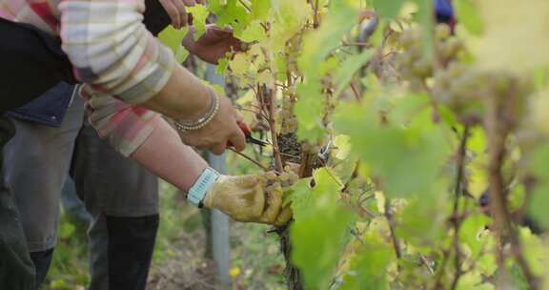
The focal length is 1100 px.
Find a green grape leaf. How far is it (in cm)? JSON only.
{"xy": [396, 146], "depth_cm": 105.2}
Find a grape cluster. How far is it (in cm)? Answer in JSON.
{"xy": [459, 92], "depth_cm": 106.9}
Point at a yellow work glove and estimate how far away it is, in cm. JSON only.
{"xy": [249, 198], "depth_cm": 179.2}
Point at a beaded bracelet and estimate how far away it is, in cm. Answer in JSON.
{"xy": [202, 118], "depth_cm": 164.6}
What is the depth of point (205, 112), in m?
1.64
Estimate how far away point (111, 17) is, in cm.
143.8
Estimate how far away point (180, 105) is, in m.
1.57
